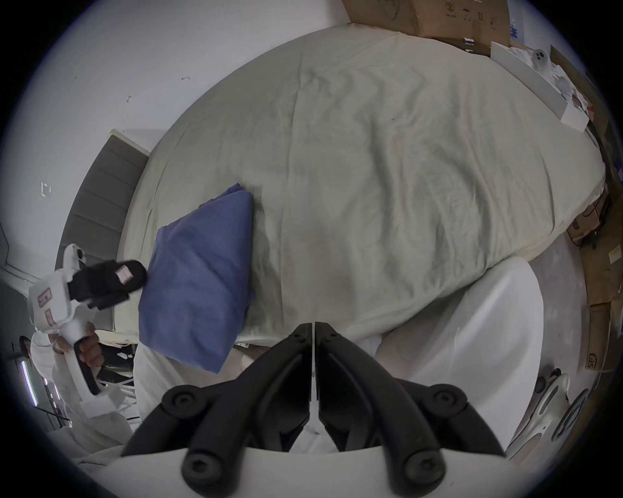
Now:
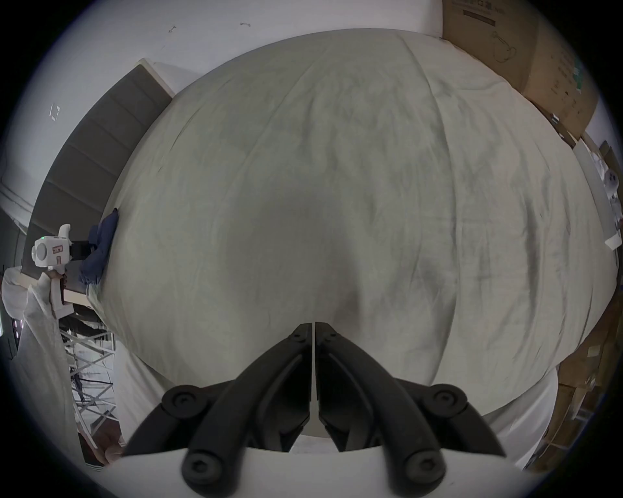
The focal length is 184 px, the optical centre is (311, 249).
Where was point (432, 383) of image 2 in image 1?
[294, 278]
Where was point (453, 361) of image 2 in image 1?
[306, 257]
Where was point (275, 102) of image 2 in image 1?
[206, 145]
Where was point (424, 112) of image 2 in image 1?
[286, 107]
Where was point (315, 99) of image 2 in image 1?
[226, 133]
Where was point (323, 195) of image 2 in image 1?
[224, 190]
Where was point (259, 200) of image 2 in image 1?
[199, 206]
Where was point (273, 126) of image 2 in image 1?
[204, 162]
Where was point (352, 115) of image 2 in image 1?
[242, 136]
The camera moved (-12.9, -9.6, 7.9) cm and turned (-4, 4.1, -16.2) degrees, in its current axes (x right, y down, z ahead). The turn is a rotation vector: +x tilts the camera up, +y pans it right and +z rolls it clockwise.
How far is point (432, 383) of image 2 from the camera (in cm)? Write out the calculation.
Match in image 1: (294, 278)
Lens distortion: too large to triangulate
Estimated depth ≈ 9.9 cm
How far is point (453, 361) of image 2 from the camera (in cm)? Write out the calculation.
Match in image 1: (306, 257)
Lens distortion: too large to triangulate
Estimated depth ≈ 9.9 cm
